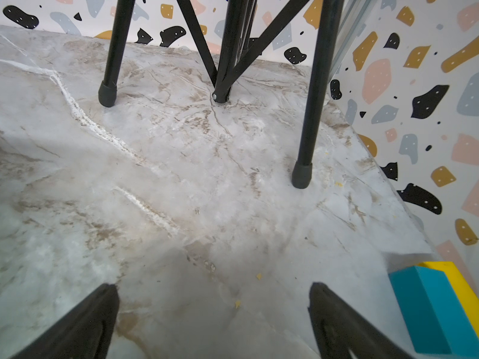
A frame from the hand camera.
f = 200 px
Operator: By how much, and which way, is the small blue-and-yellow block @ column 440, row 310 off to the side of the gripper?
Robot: Just about 6.0in to the right.
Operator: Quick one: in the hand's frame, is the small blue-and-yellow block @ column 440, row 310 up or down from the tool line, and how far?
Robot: Move 1.9in down.
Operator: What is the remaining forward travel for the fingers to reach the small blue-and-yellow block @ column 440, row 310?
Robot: Roughly 0.9in.
